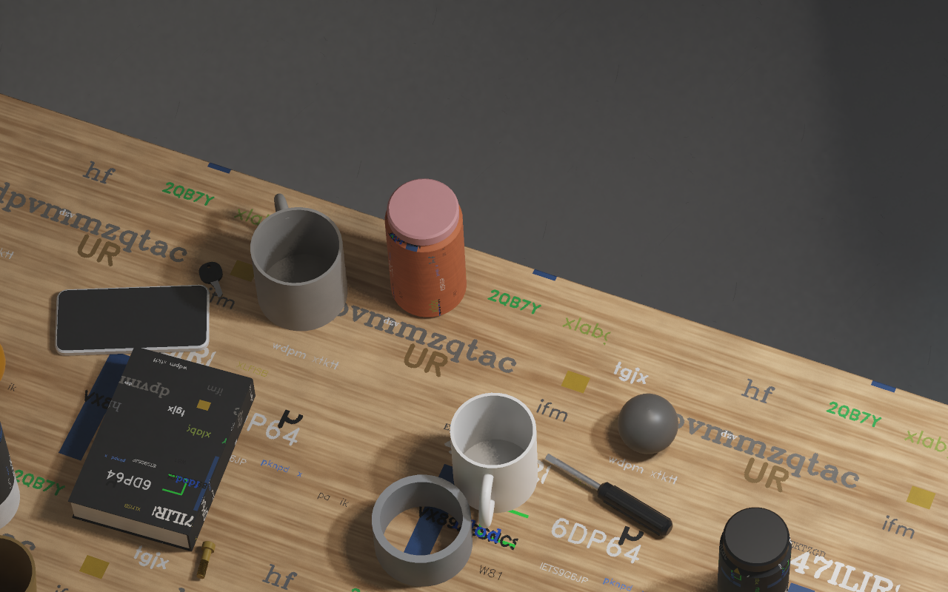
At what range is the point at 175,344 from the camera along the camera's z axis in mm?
3669

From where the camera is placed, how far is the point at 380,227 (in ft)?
12.27

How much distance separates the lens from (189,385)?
3.62 m

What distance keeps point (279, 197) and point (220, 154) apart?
1089 mm

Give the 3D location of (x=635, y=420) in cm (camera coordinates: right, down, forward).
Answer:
(15.0, 11.6, 356.1)

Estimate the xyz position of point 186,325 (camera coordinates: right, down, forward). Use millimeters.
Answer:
(-275, 28, 3679)

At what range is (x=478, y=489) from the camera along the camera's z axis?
139.41 inches

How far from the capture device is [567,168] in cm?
472.8

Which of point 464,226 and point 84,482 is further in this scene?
point 464,226

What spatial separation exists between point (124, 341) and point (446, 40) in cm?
125.2

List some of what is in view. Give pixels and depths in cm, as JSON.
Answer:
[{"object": "bolt", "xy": [205, 558], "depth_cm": 354.8}, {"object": "book", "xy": [162, 448], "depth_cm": 358.2}]

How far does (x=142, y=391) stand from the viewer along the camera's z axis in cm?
361.4

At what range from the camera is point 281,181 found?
473.0cm

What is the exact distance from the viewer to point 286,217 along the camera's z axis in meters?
3.66

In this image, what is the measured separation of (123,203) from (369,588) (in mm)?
491

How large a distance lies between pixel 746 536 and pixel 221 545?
1.638ft

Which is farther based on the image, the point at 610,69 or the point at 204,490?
the point at 610,69
